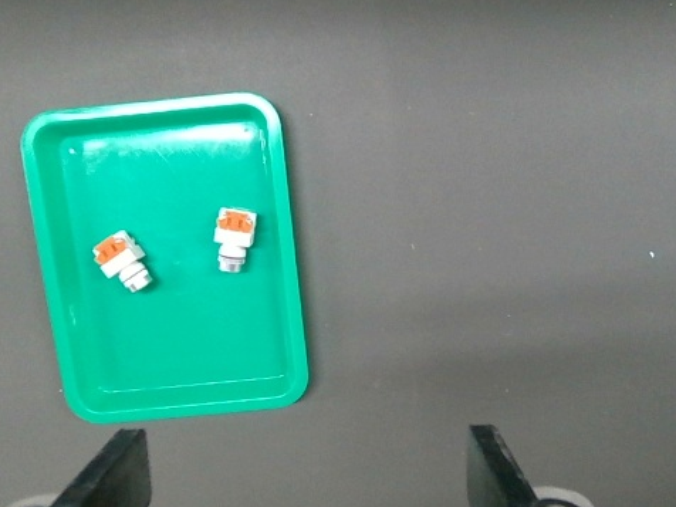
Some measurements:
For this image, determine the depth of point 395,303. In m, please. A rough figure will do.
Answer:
0.61 m
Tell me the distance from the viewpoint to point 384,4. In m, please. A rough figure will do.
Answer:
0.56 m
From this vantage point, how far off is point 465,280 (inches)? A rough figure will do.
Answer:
24 in
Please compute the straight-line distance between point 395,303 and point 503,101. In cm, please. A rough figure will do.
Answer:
24 cm
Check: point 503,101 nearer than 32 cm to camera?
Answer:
no
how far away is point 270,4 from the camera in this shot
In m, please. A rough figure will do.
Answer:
0.56 m
